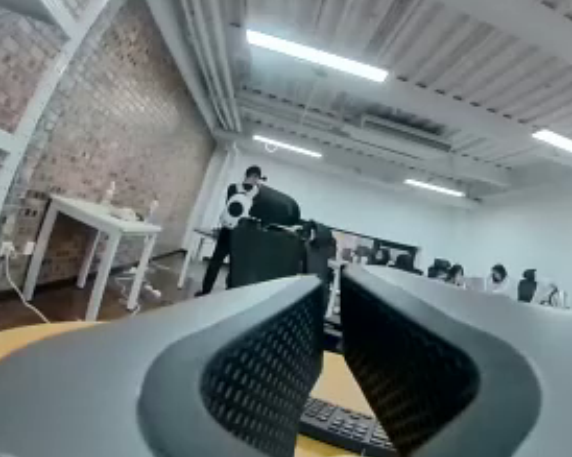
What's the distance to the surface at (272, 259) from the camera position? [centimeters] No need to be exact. ~153 centimeters.
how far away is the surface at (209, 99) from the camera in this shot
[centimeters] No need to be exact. ~399 centimeters.
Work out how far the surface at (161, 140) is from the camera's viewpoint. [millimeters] ~3256 millimeters.
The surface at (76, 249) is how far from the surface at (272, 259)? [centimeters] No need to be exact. ~184 centimeters.
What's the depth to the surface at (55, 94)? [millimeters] ~1536 millimeters.
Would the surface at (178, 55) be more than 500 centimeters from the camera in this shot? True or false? False.
